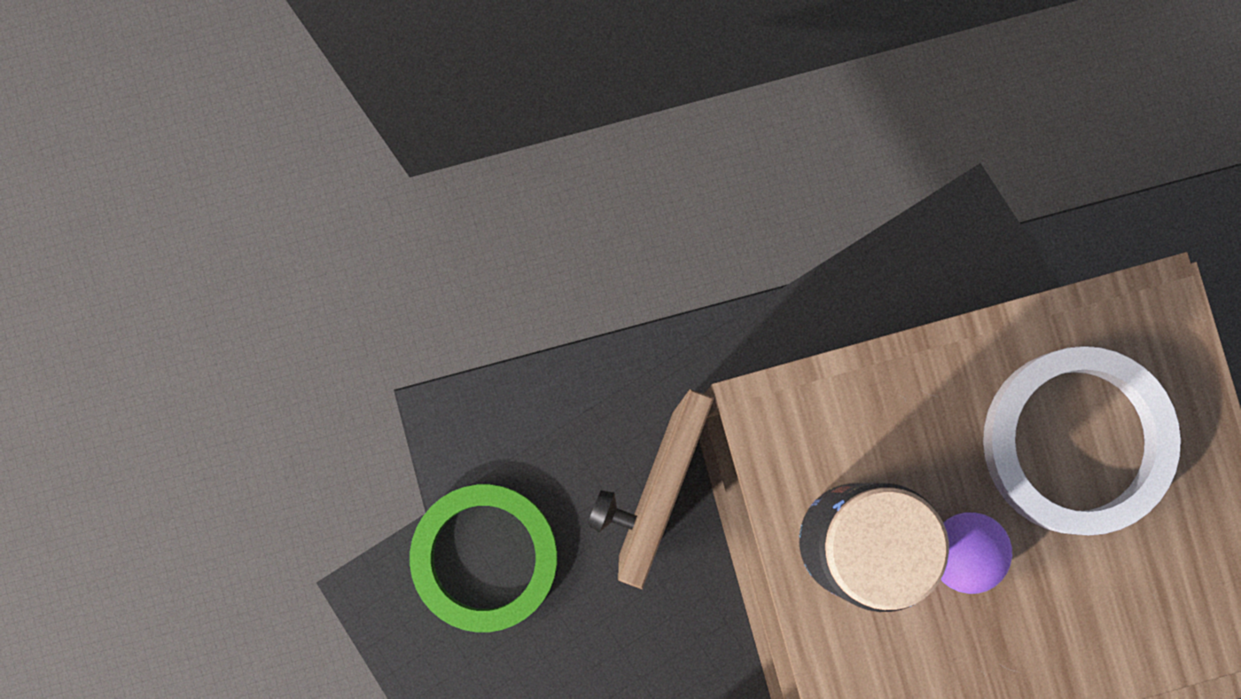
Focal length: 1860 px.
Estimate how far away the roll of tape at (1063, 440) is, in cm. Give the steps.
Actual size: about 10.4 cm
Opposite edges: (984, 440), (1179, 440)
Apparent size = 1179 - 984 = 195 px
Depth = focal length * actual size / apparent size = 1860 * 10.4 / 195 = 99.2 cm
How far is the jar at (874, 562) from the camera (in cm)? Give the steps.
Actual size: about 6.0 cm
Opposite edges: (874, 483), (874, 610)
Apparent size = 610 - 483 = 127 px
Depth = focal length * actual size / apparent size = 1860 * 6.0 / 127 = 87.9 cm
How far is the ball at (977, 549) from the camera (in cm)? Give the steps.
Actual size: about 4.1 cm
Opposite edges: (976, 593), (978, 514)
Apparent size = sqrt((978 - 976)^2 + (593 - 514)^2) = 79 px
Depth = focal length * actual size / apparent size = 1860 * 4.1 / 79 = 96.5 cm
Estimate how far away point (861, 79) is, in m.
2.30
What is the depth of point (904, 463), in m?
1.02
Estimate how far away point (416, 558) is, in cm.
134.0
